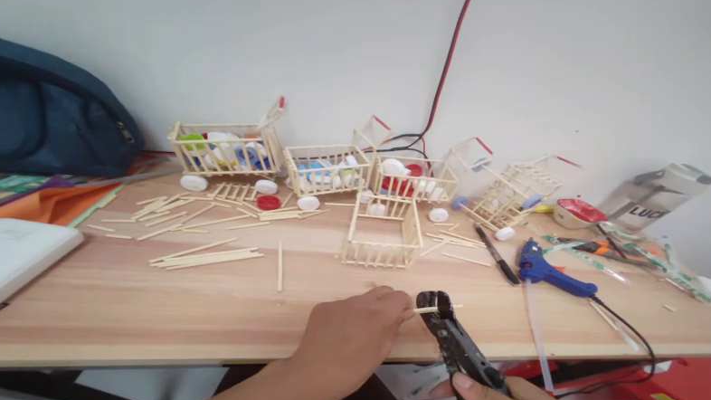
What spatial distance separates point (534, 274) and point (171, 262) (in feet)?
1.49

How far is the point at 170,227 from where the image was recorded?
0.39 metres

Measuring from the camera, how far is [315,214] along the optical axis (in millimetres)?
445

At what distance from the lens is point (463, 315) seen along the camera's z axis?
0.967 ft

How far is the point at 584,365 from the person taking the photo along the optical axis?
14.93 inches

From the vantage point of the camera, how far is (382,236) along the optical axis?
42.5 centimetres

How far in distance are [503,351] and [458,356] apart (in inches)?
3.65

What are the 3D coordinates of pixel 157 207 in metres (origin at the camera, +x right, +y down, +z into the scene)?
(-0.255, 0.019, 0.414)

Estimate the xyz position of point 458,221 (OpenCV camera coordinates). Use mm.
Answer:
(182, 51, 486)

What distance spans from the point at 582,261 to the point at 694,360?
573mm

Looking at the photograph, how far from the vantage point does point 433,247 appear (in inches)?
15.83

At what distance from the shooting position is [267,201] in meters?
0.45

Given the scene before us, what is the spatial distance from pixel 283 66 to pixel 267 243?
4.476 feet

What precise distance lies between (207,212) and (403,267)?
28.3 centimetres

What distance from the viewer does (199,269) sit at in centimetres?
32.6

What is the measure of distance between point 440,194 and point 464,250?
4.86 inches

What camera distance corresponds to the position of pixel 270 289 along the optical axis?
308mm

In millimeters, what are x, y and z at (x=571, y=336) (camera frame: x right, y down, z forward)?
(255, 211, 276)
